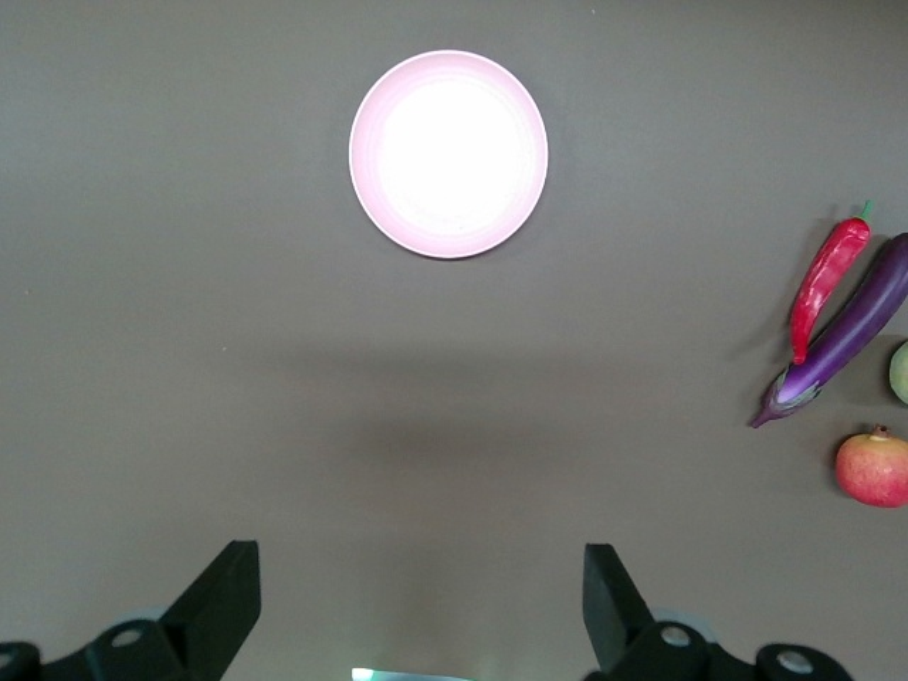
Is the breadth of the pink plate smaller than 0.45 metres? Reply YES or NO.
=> YES
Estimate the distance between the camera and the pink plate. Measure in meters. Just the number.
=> 0.555
